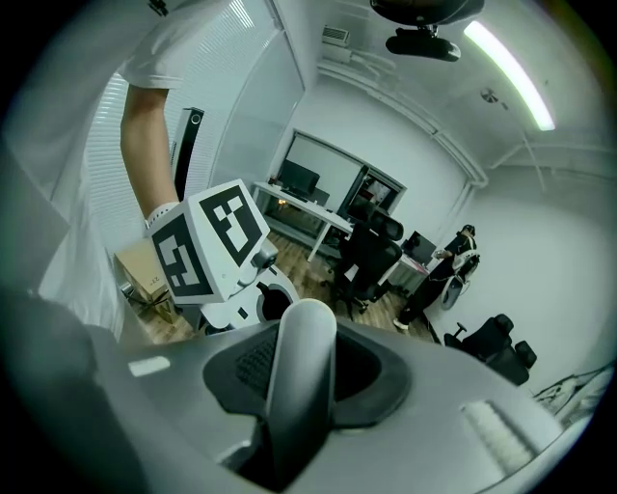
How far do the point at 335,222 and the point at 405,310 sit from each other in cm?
167.3

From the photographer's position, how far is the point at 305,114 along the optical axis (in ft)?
6.434

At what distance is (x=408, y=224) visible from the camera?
2401 mm

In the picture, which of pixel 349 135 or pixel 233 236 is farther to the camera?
pixel 349 135

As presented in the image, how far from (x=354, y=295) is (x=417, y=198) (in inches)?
88.82

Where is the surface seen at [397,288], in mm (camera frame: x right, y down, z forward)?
(1961, 870, 2816)

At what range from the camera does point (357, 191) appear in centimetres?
249.3

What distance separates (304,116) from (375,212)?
7.256 ft

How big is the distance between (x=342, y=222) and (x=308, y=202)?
64.0 cm

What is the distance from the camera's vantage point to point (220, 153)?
1.091m

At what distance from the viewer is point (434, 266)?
242.5 cm

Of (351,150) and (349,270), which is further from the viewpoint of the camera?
(351,150)

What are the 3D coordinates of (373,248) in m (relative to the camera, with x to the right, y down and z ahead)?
(0.541, -0.002, 1.129)

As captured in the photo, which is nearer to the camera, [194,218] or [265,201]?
[194,218]

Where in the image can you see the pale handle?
(300, 357)

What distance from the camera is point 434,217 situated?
88.63 inches

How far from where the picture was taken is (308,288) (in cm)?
173.4

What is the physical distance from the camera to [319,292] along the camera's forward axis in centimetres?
175.8
